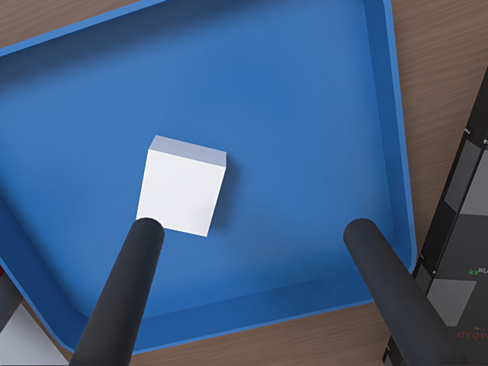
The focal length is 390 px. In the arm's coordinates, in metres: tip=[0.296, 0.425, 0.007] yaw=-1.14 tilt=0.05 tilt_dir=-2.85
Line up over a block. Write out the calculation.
Block: at (181, 184)
Going straight down, the gripper lands at: (246, 157)
Error right in the picture: about -0.032 m
Error up in the picture: about -0.006 m
Picture right, in the arm's axes = (cos(yaw), sin(yaw)) = (cos(-1.14), sin(-1.14)) = (0.418, -0.909)
Picture up, in the arm's axes = (-sin(yaw), cos(yaw)) = (0.909, 0.418)
Move = error right * picture right + error up * picture up = -0.032 * (0.418, -0.909) + (-0.006) * (0.909, 0.418) = (-0.019, 0.027) m
Target = tip + move = (0.296, 0.425) + (-0.019, 0.027) = (0.277, 0.452) m
Length of the move = sqrt((-0.019)^2 + 0.027^2) = 0.033 m
Already lined up (within 0.02 m)? 0.033 >= 0.02, so no
